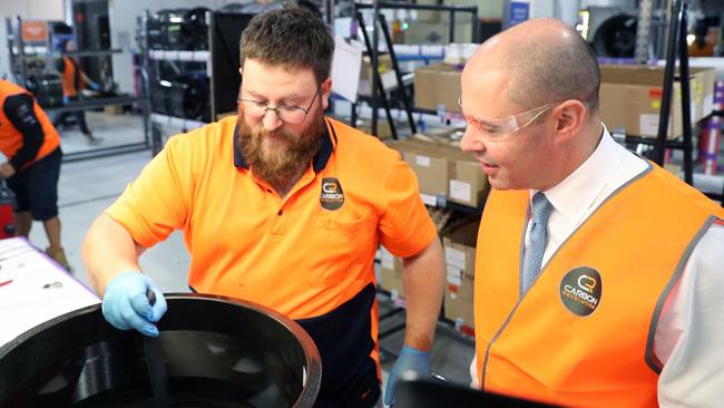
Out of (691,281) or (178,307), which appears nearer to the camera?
(691,281)

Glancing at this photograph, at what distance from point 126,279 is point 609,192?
952 millimetres

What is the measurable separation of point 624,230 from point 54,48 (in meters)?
9.91

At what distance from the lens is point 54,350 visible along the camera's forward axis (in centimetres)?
108

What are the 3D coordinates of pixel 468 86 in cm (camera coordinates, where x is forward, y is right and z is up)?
(115, 20, 22)

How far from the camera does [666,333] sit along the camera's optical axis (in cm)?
104

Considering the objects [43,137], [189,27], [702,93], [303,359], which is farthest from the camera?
[189,27]

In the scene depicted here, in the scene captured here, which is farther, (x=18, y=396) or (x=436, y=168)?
(x=436, y=168)

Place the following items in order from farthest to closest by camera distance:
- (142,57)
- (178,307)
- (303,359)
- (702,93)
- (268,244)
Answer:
(142,57)
(702,93)
(268,244)
(178,307)
(303,359)

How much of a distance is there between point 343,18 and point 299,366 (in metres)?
6.05

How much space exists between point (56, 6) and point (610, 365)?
235 centimetres

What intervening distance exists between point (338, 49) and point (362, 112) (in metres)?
2.82

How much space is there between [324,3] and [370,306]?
3097 millimetres

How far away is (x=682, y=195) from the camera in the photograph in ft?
3.61

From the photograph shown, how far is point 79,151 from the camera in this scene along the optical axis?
27.8 feet

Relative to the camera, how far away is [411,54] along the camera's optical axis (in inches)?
173

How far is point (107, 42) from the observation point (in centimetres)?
1197

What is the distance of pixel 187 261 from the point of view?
4.67m

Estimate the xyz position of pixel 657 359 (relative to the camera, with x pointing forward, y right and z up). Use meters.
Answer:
(1.07, 0.51, -0.27)

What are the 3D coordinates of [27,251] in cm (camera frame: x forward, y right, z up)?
(211, -114, -16)

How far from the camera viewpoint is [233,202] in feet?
5.03

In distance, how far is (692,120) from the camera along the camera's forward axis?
2.93m

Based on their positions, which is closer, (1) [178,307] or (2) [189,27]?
(1) [178,307]
